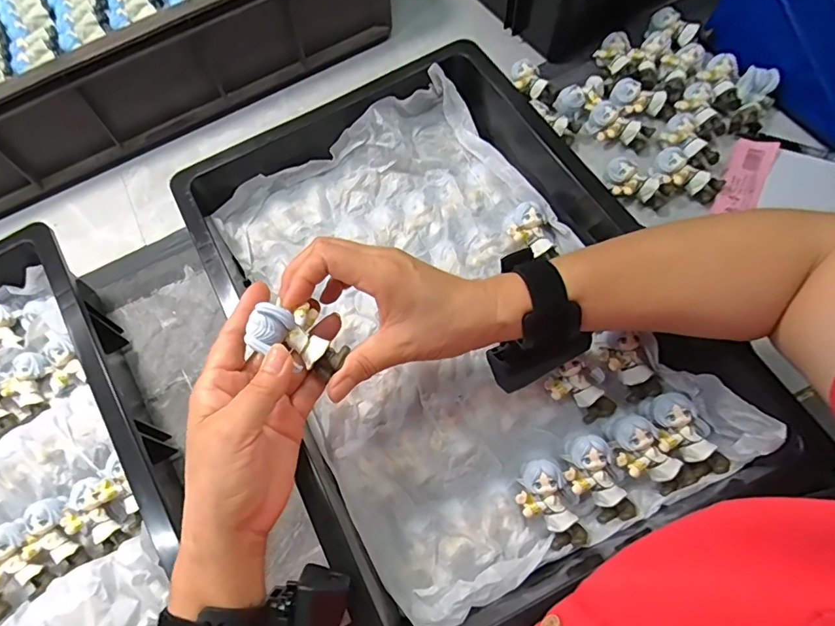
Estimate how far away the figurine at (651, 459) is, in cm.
33.2
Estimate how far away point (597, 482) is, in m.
0.322
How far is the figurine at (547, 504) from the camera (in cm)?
33.5
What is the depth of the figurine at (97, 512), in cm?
36.4
